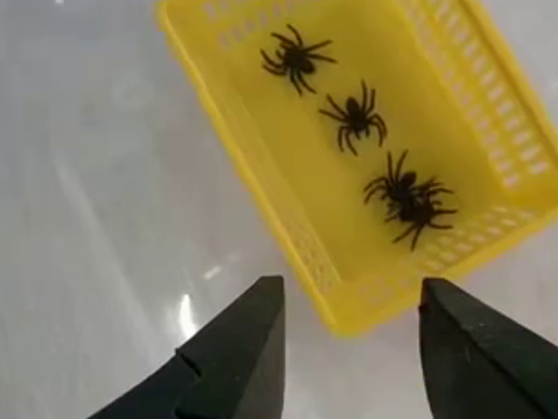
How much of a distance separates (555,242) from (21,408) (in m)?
0.261

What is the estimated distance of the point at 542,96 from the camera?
0.916 ft

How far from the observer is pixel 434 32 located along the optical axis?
261 mm

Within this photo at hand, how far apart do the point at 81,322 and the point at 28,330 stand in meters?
0.025

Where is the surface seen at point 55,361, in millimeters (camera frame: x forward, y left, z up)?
(283, 104, -71)

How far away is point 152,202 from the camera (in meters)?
0.287

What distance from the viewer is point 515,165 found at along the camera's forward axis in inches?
10.00

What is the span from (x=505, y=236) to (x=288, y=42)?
136 mm

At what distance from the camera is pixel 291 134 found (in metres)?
0.281

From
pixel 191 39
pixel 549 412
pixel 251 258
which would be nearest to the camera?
pixel 549 412

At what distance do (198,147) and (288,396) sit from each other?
0.408 feet

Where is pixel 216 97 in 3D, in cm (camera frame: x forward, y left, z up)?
(24.3, 2.5, 4.5)

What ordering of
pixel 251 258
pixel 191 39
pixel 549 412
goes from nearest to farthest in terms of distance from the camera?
1. pixel 549 412
2. pixel 191 39
3. pixel 251 258

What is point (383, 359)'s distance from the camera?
10.72 inches

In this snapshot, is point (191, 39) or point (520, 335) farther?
point (191, 39)

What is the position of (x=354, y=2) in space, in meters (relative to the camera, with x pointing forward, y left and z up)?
(0.284, -0.036, 0.099)

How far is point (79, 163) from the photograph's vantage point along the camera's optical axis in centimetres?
29.2

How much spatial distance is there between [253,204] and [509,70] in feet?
0.419

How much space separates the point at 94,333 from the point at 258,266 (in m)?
0.083

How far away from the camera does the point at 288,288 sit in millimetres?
279

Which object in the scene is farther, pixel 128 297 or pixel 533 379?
pixel 128 297

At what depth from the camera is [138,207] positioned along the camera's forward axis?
0.288 meters

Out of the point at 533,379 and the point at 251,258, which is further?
the point at 251,258
